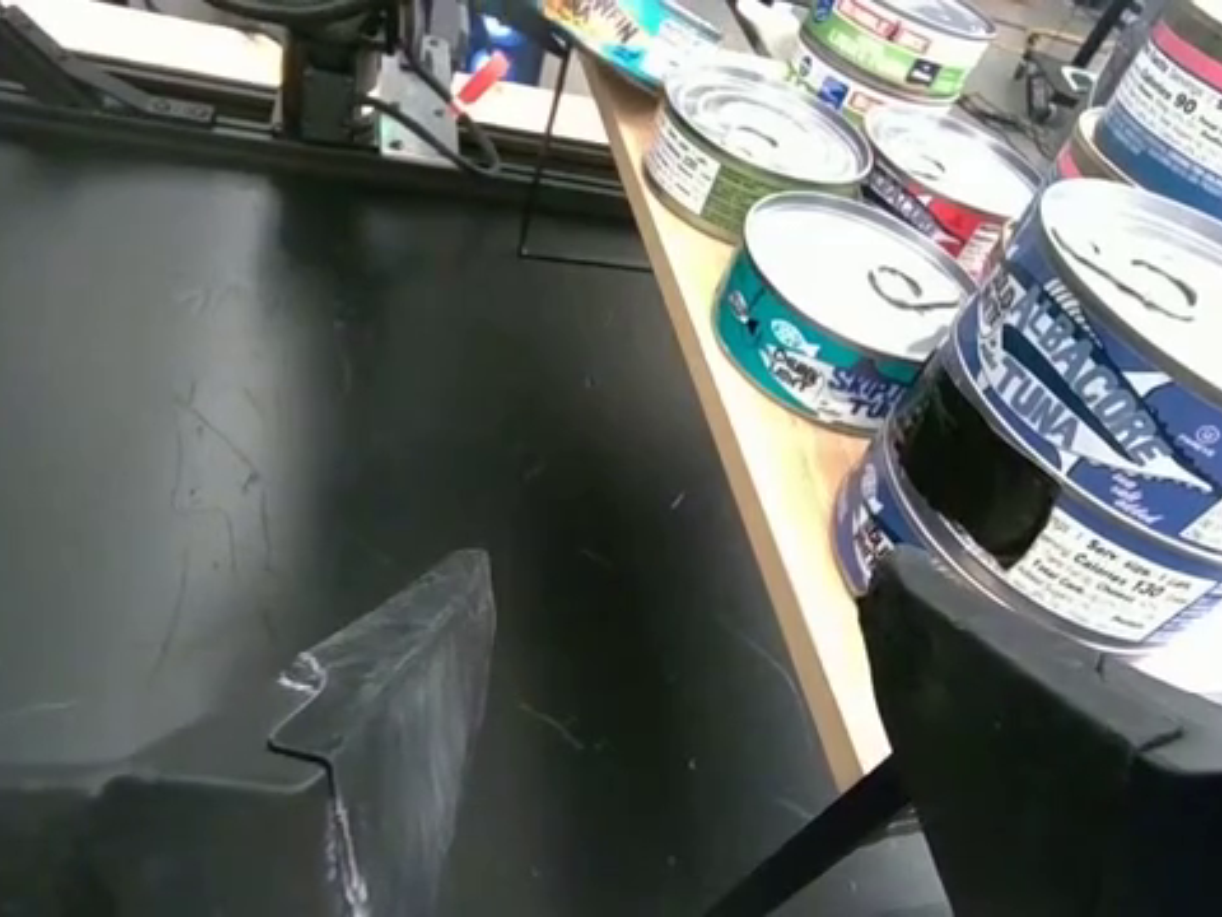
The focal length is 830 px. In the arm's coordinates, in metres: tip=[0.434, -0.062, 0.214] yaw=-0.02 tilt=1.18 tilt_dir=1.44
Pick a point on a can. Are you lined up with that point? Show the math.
Can: at (1187, 373)
Spot straight below the gripper: below the image
Error right in the image: about 0.081 m
Error up in the image: about 0.042 m
Image right, in the arm's axes = (cos(yaw), sin(yaw)) = (cos(-0.02), sin(-0.02)) = (1.000, -0.020)
Image up, in the arm's axes = (-sin(yaw), cos(yaw)) = (0.020, 1.000)
Move = error right * image right + error up * image up = 0.081 * (1.000, -0.020) + 0.042 * (0.020, 1.000) = (0.082, 0.040) m
Target = tip + move = (0.434, -0.062) + (0.082, 0.040) = (0.516, -0.022) m
Distance to move = sqrt(0.082^2 + 0.040^2) = 0.091 m
Lined up (within 0.02 m)? 0.091 >= 0.02, so no
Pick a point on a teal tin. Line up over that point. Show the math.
Teal tin: at (841, 296)
Spot straight below the gripper: below the image
Error right in the image: about 0.069 m
Error up in the image: about 0.147 m
Image right, in the arm's axes = (cos(yaw), sin(yaw)) = (cos(-0.02), sin(-0.02)) = (1.000, -0.020)
Image up, in the arm's axes = (-sin(yaw), cos(yaw)) = (0.020, 1.000)
Move = error right * image right + error up * image up = 0.069 * (1.000, -0.020) + 0.147 * (0.020, 1.000) = (0.072, 0.146) m
Target = tip + move = (0.434, -0.062) + (0.072, 0.146) = (0.506, 0.084) m
Distance to move = sqrt(0.072^2 + 0.146^2) = 0.163 m
Lined up before moving (within 0.02 m)? 0.163 >= 0.02, so no
